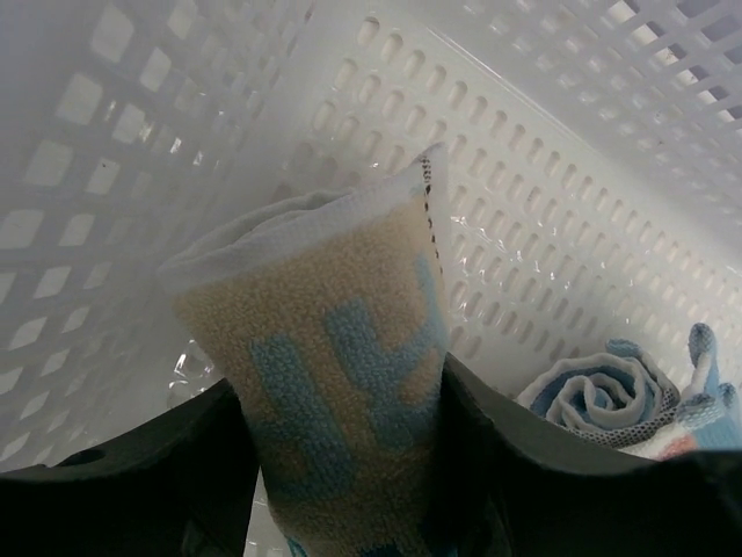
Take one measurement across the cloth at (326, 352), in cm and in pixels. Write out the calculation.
True size ≈ 5.3 cm
Opposite edges: (208, 354), (447, 350)
Apparent size = √((447 − 208)² + (354 − 350)²) = 239 px
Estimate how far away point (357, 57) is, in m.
0.15
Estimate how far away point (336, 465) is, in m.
0.10
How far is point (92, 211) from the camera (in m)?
0.10
